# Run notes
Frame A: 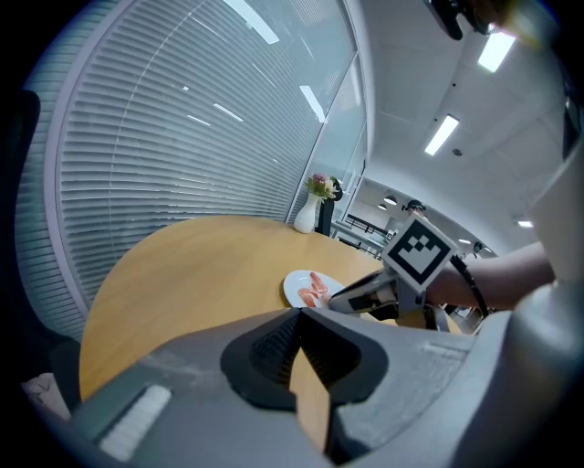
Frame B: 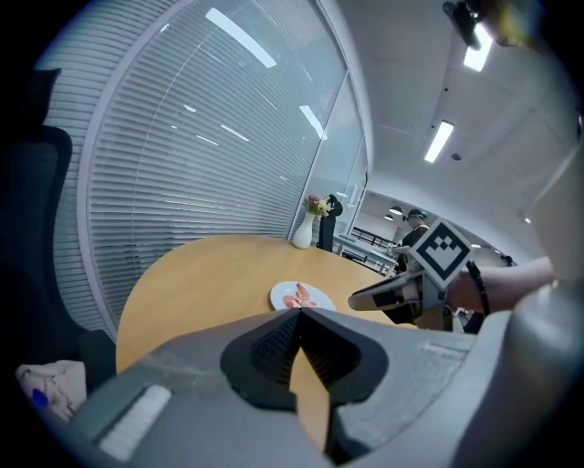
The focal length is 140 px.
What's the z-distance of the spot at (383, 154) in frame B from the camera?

Around 281.5 centimetres.

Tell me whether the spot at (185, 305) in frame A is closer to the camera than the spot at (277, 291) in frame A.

Yes.

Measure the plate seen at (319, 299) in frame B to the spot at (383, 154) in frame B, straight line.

Around 401.2 centimetres.

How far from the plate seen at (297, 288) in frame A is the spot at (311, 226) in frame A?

Around 48.3 centimetres.

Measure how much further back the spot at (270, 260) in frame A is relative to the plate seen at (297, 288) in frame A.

Around 7.0 centimetres.

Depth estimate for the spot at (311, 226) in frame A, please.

Around 68.1 centimetres.

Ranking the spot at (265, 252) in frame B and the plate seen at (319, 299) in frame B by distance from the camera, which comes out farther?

The spot at (265, 252) in frame B.

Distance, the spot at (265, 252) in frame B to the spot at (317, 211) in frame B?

Around 34.1 centimetres.

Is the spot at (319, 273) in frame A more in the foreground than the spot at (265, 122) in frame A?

Yes.

